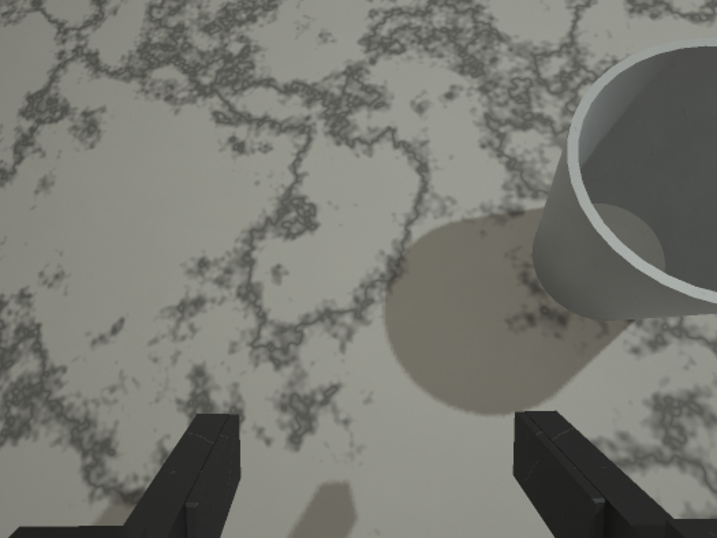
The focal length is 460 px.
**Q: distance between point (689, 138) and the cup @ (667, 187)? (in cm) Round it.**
My estimate is 3 cm.

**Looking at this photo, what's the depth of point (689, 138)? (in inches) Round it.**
7 in.

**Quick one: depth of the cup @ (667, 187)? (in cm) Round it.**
It's 20 cm away.

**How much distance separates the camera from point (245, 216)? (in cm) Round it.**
The camera is 24 cm from point (245, 216).

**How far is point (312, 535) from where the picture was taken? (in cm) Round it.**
It's roughly 20 cm from the lens.

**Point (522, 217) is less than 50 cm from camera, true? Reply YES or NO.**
YES

